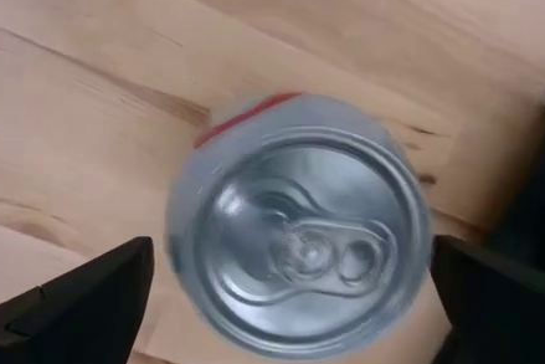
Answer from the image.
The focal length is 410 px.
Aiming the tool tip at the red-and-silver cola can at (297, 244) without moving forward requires 0.3 cm left and 1.4 cm up.
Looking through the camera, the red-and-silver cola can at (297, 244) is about 8.4 cm away.
